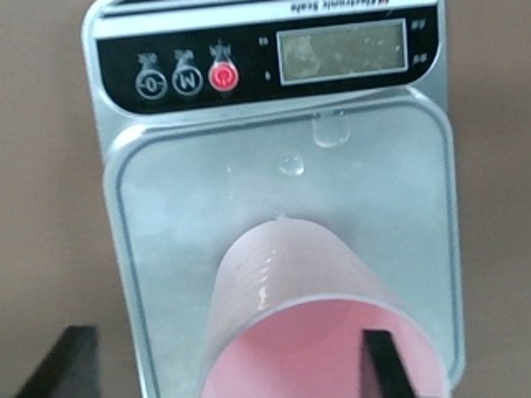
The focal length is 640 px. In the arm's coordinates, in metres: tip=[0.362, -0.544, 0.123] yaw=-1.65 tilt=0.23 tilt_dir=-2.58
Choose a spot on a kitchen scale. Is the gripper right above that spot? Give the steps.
Kitchen scale: at (281, 161)
Going straight down, the gripper lands at: (225, 332)
Error right in the image: about 0.030 m
Error up in the image: about 0.017 m
Image right, in the arm's axes = (cos(yaw), sin(yaw)) = (cos(-1.65), sin(-1.65)) = (-0.079, -0.997)
Image up, in the arm's axes = (-sin(yaw), cos(yaw)) = (0.997, -0.079)
Move = error right * image right + error up * image up = 0.030 * (-0.079, -0.997) + 0.017 * (0.997, -0.079) = (0.015, -0.031) m
Goal = tip + move = (0.362, -0.544) + (0.015, -0.031) = (0.377, -0.575) m
Distance to move = sqrt(0.015^2 + (-0.031)^2) = 0.034 m
Lined up (within 0.02 m)? 0.034 >= 0.02, so no
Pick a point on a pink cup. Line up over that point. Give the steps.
Pink cup: at (305, 375)
Going straight down, the gripper lands at: (225, 332)
Error right in the image: about 0.030 m
Error up in the image: about -0.048 m
Image right, in the arm's axes = (cos(yaw), sin(yaw)) = (cos(-1.65), sin(-1.65)) = (-0.079, -0.997)
Image up, in the arm's axes = (-sin(yaw), cos(yaw)) = (0.997, -0.079)
Move = error right * image right + error up * image up = 0.030 * (-0.079, -0.997) + (-0.048) * (0.997, -0.079) = (-0.050, -0.026) m
Goal = tip + move = (0.362, -0.544) + (-0.050, -0.026) = (0.312, -0.570) m
Distance to move = sqrt((-0.050)^2 + (-0.026)^2) = 0.056 m
Lined up to begin with (within 0.02 m)? 0.056 >= 0.02, so no
